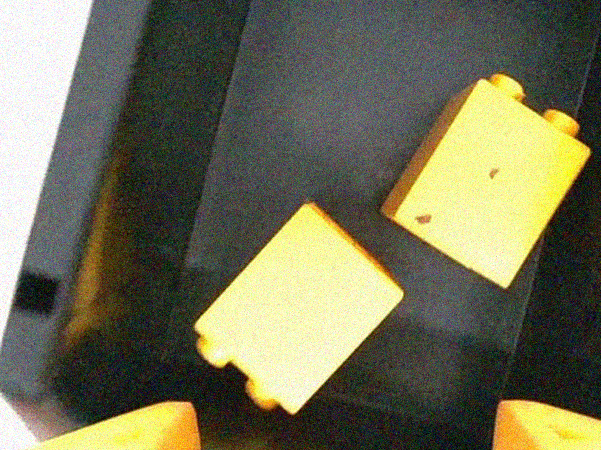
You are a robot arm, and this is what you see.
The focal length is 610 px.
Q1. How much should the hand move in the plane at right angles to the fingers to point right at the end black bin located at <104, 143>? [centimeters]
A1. left: 3.8 and up: 4.0

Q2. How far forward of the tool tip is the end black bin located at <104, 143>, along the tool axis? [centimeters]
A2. 2.1

